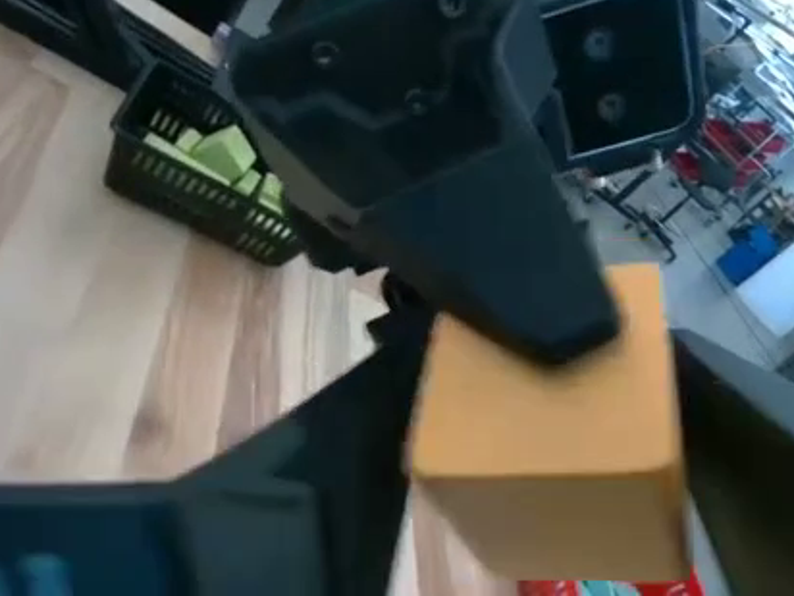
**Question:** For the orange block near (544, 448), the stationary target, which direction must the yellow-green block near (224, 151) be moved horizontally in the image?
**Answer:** Right

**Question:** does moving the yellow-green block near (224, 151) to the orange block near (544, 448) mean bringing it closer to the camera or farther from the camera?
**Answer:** Closer

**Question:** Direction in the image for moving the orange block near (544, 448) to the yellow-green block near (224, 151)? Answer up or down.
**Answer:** Up

